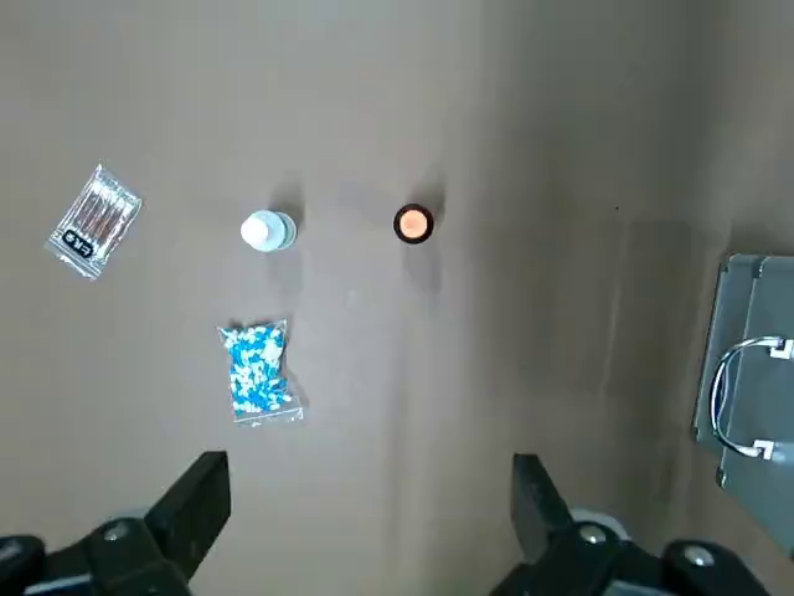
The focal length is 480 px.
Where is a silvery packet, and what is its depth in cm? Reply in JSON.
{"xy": [94, 224], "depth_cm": 60.8}
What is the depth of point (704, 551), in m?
0.089
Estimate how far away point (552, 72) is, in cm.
56.9
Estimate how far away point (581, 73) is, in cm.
56.9
